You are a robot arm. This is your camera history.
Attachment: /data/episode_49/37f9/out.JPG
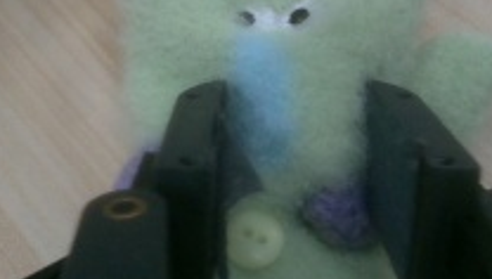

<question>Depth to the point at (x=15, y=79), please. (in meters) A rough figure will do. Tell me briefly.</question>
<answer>Around 0.13 m.</answer>
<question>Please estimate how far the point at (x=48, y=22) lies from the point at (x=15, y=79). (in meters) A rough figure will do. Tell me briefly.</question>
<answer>About 0.02 m.</answer>
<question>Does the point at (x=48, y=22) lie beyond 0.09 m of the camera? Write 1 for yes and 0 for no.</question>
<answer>1</answer>
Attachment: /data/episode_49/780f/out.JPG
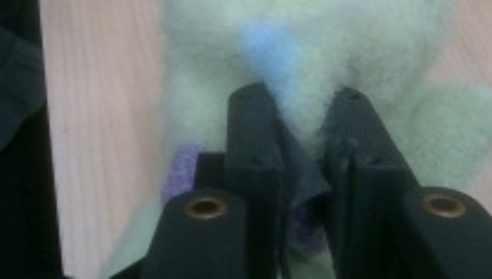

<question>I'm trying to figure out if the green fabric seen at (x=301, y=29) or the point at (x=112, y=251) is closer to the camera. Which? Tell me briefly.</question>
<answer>The green fabric seen at (x=301, y=29).</answer>
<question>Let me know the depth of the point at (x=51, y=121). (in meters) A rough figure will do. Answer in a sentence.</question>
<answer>The point at (x=51, y=121) sits about 0.18 m away.</answer>
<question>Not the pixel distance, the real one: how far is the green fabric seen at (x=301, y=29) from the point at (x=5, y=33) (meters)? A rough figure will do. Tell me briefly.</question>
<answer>About 0.25 m, straight-line.</answer>
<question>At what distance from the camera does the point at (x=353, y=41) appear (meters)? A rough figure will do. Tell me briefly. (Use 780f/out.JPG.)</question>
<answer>0.10 m from the camera.</answer>
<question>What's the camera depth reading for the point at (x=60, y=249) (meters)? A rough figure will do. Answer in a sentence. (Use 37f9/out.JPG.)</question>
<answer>The point at (x=60, y=249) sits about 0.12 m away.</answer>
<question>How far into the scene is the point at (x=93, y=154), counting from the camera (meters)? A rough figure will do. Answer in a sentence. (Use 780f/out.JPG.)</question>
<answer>I'd estimate 0.17 m.</answer>
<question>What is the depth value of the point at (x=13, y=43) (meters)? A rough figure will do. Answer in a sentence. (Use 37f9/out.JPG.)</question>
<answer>Its depth is about 0.13 m.</answer>
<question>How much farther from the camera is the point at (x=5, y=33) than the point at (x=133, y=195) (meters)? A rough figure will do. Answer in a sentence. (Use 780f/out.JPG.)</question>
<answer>That's about 0.12 m.</answer>
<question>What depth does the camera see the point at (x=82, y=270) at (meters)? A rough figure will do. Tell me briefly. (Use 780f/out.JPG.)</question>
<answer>Somewhere near 0.16 m.</answer>
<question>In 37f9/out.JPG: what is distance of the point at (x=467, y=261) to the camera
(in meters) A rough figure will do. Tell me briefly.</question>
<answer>0.07 m.</answer>
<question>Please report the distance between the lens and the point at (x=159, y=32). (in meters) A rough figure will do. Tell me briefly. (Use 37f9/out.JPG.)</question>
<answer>Depth: 0.10 m.</answer>
